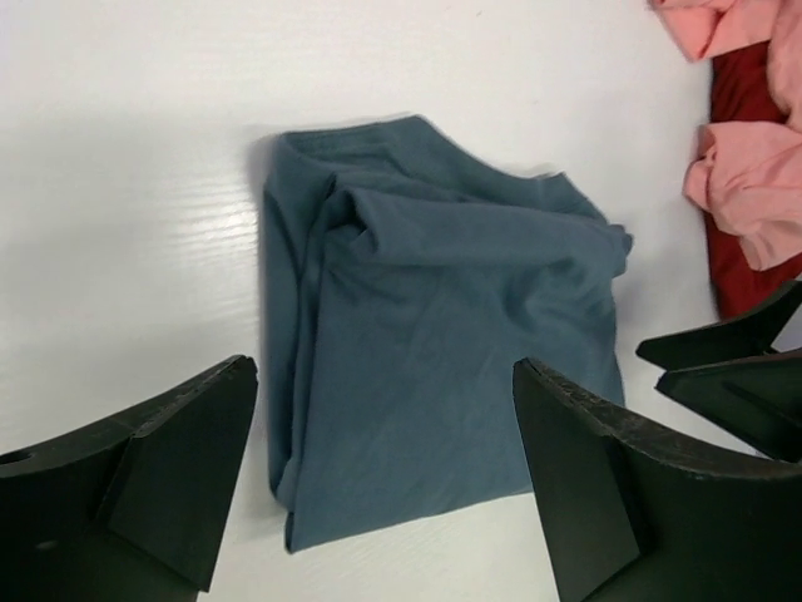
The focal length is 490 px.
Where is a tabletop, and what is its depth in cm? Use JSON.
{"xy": [125, 151], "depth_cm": 19.3}
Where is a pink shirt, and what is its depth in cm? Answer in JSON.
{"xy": [739, 176], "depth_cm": 46.6}
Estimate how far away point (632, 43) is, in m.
0.39
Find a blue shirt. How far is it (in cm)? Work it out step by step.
Pixel: (439, 376)
Endpoints: (441, 134), (456, 508)
Apparent size = √((456 - 441)² + (508 - 134)²) = 374 px
True size ≈ 20.4 cm
Distance = focal length · true size / apparent size = 490 · 20.4 / 374 = 26.7 cm
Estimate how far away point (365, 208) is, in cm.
20.4
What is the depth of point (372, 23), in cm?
24.9
